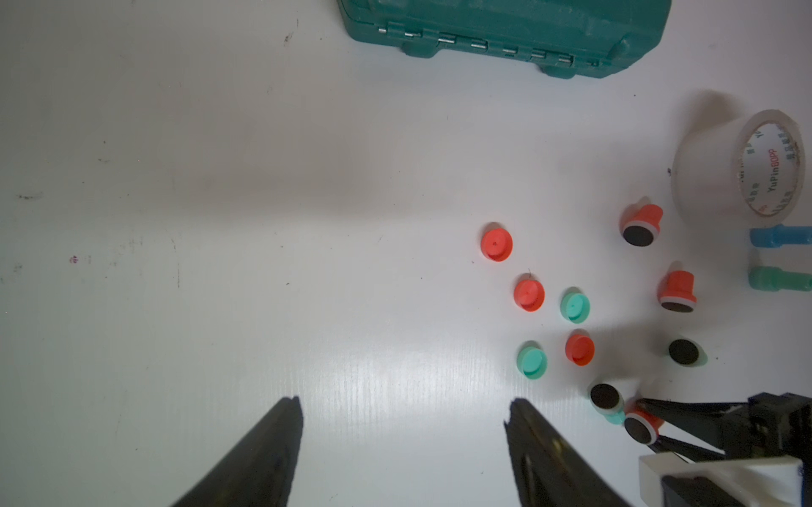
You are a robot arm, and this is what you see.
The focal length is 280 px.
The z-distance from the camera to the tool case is 20.3 cm.
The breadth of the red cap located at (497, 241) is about 2.8 cm.
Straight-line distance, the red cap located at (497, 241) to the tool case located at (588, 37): 15.1 cm.
